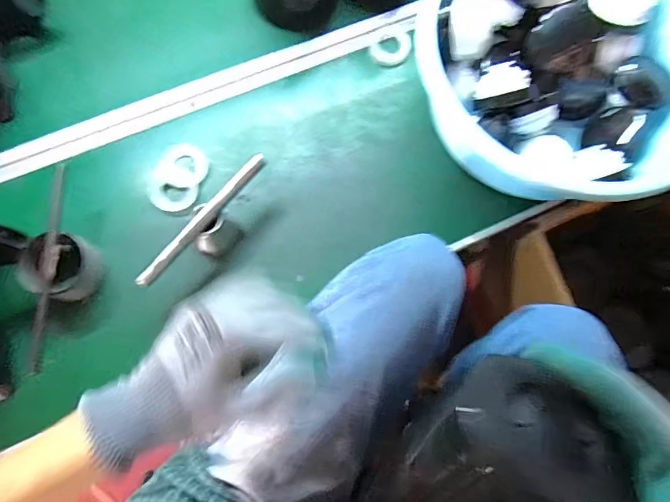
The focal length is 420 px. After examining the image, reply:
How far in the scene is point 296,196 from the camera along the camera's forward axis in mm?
575

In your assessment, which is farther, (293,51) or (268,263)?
(293,51)

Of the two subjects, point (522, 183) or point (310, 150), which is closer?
point (522, 183)

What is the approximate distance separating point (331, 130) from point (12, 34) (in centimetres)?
46.5

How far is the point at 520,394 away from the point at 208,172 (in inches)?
18.17

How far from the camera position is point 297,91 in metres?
0.614

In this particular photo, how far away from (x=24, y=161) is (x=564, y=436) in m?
0.677

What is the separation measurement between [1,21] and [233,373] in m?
0.628

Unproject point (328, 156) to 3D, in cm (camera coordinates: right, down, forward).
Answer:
(-0.9, -13.2, 58.5)

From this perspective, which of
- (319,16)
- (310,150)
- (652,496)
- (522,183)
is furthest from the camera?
(319,16)

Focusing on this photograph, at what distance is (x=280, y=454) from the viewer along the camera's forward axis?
0.393 meters

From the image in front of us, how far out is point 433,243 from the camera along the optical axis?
42.3 cm

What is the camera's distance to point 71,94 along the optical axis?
0.657m

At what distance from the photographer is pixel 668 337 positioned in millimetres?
743

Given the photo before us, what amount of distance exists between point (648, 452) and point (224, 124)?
0.571m

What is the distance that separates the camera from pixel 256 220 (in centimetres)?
56.2

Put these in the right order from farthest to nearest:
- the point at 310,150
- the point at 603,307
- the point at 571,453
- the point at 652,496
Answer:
the point at 603,307
the point at 310,150
the point at 571,453
the point at 652,496

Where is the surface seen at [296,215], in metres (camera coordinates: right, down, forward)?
(-0.052, -0.048, 0.573)

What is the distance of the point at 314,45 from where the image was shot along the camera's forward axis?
2.076ft

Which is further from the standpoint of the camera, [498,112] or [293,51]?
[293,51]

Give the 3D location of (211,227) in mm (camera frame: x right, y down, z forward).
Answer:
(-147, -28, 499)

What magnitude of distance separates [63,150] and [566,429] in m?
0.642

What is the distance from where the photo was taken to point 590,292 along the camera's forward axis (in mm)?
804
